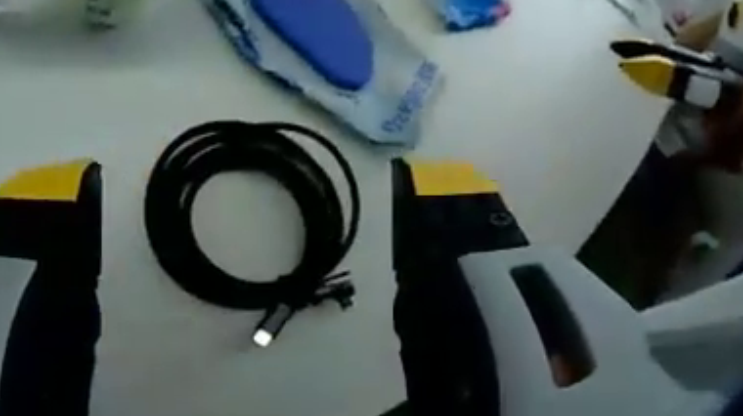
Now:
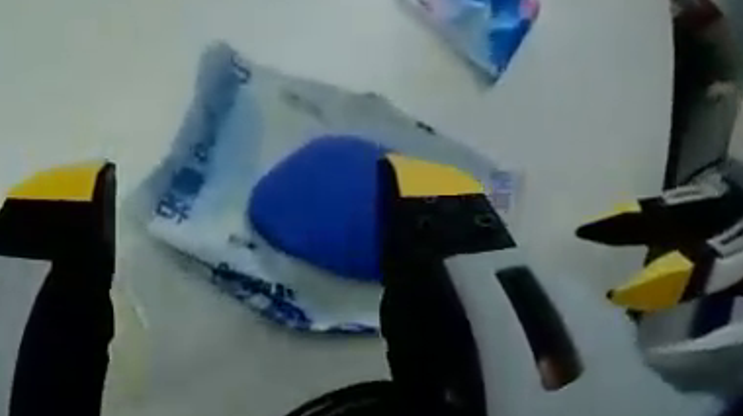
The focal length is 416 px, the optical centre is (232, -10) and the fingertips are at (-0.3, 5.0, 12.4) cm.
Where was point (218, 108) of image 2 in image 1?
out of view
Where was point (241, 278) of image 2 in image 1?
[229, 11]
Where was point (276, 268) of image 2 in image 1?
[253, 21]
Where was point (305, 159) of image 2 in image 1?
out of view
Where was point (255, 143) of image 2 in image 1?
out of view
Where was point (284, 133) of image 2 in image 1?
out of view
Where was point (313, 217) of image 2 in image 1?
[287, 7]
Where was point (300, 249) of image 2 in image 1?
[274, 21]
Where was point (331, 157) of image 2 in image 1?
out of view
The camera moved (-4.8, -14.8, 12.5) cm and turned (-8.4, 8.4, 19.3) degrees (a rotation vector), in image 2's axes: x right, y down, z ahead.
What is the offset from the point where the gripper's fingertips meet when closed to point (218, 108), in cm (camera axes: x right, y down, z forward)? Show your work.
Match in image 1: out of view, so can't triangulate
Depth ≈ 20.0 cm
Right of the camera = (x − centre x) × depth ÷ focal length = (218 − 232) × 20.0 ÷ 416 = -0.7 cm
Down from the camera = (y − centre y) × depth ÷ focal length = (108 − (-10)) × 20.0 ÷ 416 = 5.7 cm
From the fingertips = (right, down, depth) − fingertips = (-0.7, 5.7, 20.0) − (-0.3, 5.0, 12.4) = (-0.4, 0.7, 7.6) cm
Between the fingers? no
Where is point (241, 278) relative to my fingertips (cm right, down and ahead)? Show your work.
Match in image 1: (229, 11)
Lens distortion: too large to triangulate
Depth ≈ 15.5 cm
Right of the camera ≈ 0.4 cm
Down from the camera ≈ 13.0 cm
From the fingertips = (right, down, depth) − fingertips = (0.4, 13.0, 15.5) − (-0.3, 5.0, 12.4) = (0.7, 8.0, 3.1) cm
Between the fingers? no
